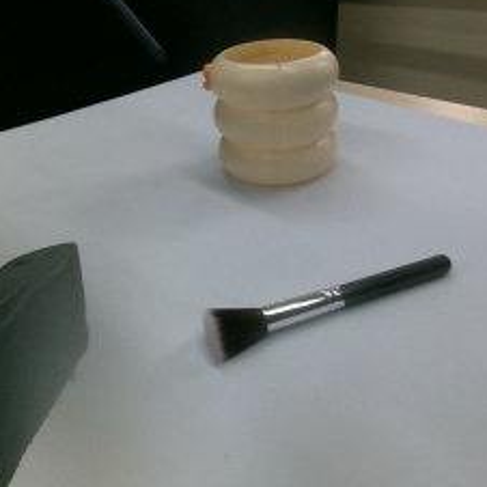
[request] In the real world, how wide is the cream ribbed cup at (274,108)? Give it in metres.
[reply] 0.096
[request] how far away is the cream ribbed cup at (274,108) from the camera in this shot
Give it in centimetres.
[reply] 34.5
